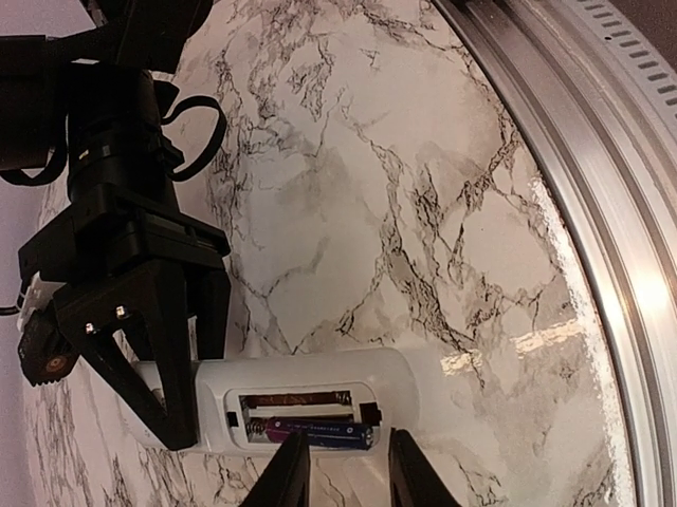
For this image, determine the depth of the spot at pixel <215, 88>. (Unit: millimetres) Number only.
317

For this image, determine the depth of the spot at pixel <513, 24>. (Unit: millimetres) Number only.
198

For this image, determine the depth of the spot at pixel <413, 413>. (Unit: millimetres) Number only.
128

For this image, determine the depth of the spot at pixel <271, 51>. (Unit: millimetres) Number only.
296

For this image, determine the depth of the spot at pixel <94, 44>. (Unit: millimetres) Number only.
114

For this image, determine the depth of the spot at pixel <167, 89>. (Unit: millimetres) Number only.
189

